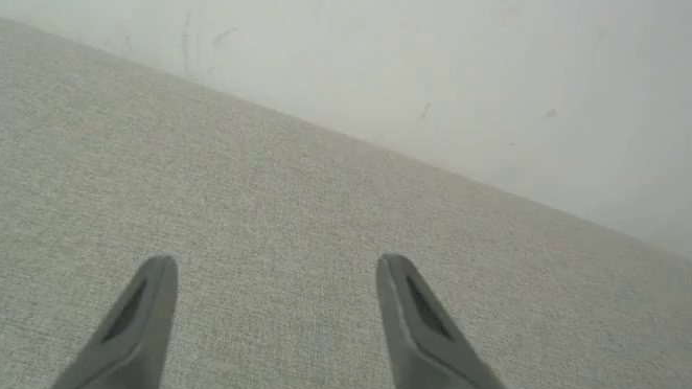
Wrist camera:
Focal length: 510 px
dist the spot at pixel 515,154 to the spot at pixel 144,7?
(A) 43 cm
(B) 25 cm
A

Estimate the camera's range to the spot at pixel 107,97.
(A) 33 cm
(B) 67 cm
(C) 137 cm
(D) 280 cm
A

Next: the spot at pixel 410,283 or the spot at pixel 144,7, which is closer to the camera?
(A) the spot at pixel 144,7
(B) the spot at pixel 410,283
B

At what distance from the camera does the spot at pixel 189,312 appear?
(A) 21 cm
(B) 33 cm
A

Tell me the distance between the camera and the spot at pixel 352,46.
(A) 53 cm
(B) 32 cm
A

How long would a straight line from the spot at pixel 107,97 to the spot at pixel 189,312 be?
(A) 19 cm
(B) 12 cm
A

